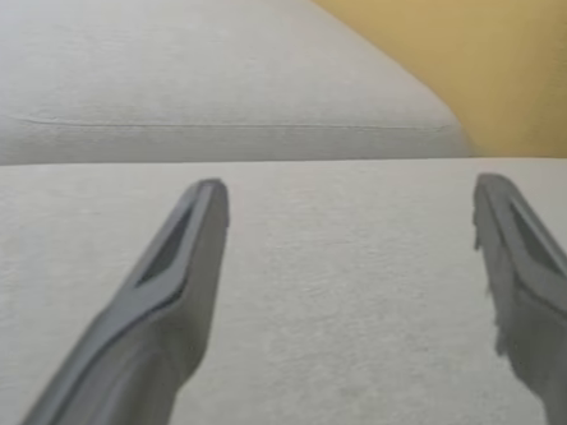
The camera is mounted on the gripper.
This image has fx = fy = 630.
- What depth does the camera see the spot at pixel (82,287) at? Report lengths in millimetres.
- 314 mm
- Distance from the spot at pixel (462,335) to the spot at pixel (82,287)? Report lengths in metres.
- 0.185 m
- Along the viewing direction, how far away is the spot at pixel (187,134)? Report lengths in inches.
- 23.4 in
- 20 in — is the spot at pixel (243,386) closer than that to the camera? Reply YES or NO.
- YES
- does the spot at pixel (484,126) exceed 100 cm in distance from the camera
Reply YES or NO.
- NO
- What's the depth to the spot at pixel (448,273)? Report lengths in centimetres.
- 36.4 cm
